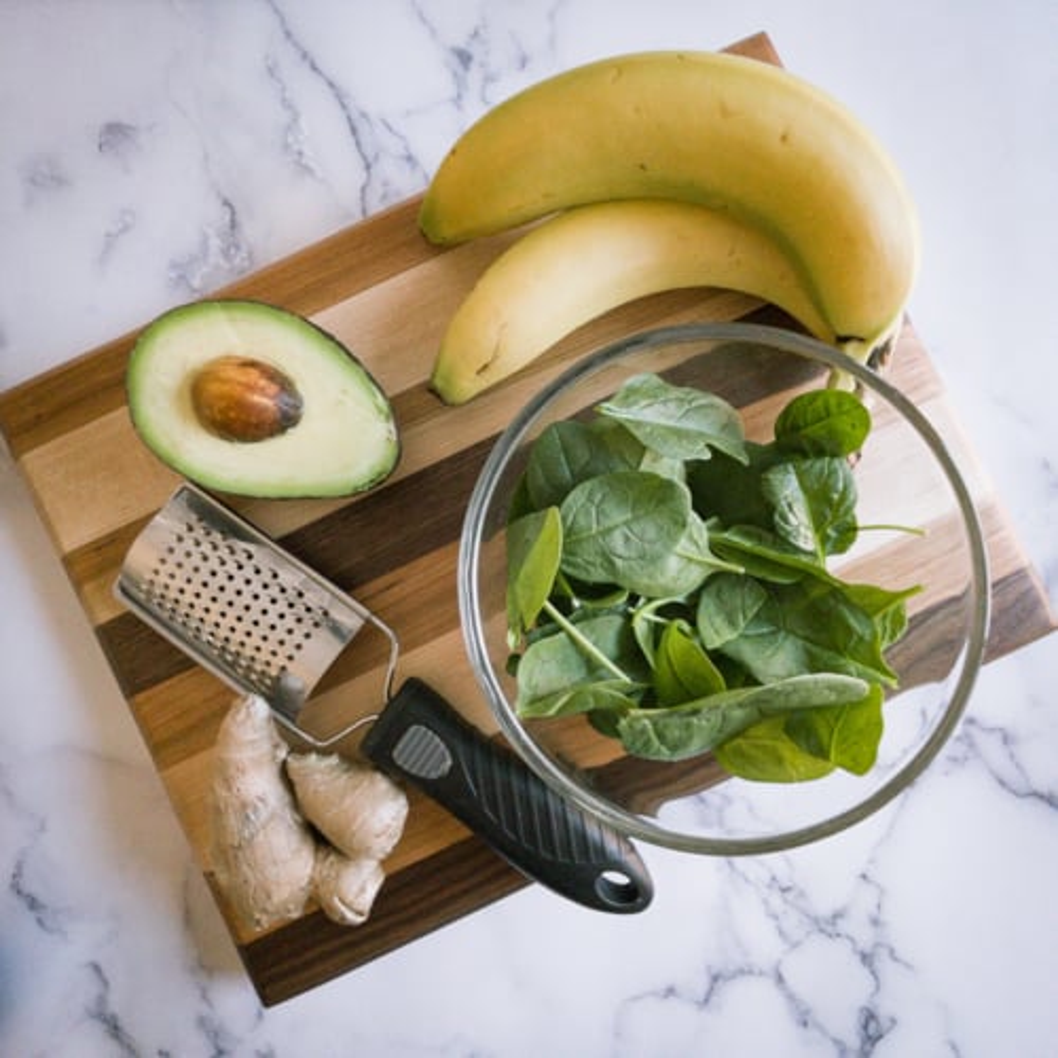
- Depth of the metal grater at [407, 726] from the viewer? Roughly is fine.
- The depth is 67 cm.
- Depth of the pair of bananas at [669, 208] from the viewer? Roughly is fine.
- The depth is 67 cm.
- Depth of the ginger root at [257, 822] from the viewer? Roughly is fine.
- The depth is 66 cm.
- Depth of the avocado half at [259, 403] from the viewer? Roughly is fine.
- The depth is 63 cm.
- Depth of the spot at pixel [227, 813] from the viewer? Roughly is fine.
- The depth is 66 cm.
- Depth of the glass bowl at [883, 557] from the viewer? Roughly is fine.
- The depth is 67 cm.
